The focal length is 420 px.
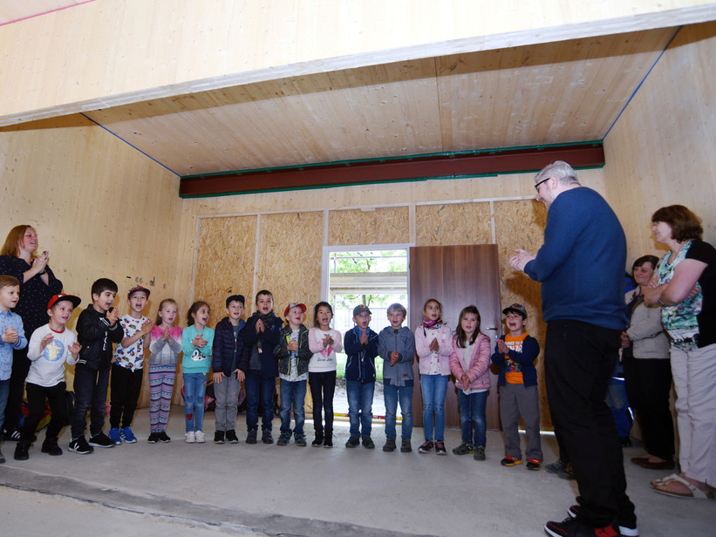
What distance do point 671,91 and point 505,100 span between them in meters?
1.47

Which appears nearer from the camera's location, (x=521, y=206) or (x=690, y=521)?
(x=690, y=521)

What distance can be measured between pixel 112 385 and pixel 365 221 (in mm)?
3580

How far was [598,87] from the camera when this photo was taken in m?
4.24

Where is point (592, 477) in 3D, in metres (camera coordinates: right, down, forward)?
(1.01, 0.90, 1.81)

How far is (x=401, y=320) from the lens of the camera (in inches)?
159

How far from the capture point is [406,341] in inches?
156

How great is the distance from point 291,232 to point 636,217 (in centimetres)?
425

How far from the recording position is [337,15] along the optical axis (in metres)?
2.45

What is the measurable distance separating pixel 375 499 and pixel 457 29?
8.87 ft

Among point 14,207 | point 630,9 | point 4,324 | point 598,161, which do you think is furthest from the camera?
point 598,161

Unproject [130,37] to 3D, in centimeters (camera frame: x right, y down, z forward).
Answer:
(-158, -161, 291)

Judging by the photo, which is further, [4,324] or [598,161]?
[598,161]

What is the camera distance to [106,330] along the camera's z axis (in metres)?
3.65

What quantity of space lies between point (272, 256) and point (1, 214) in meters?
3.05

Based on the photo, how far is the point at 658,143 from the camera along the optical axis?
3841mm

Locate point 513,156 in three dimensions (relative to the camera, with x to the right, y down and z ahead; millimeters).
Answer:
(2050, -1479, 5546)

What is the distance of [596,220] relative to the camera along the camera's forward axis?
6.43ft

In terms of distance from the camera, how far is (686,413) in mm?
2665

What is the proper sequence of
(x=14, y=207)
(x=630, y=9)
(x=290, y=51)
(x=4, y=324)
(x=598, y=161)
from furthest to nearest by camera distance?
1. (x=598, y=161)
2. (x=14, y=207)
3. (x=4, y=324)
4. (x=290, y=51)
5. (x=630, y=9)

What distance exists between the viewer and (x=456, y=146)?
558 cm

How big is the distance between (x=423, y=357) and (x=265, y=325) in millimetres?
1578

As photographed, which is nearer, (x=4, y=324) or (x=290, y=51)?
(x=290, y=51)
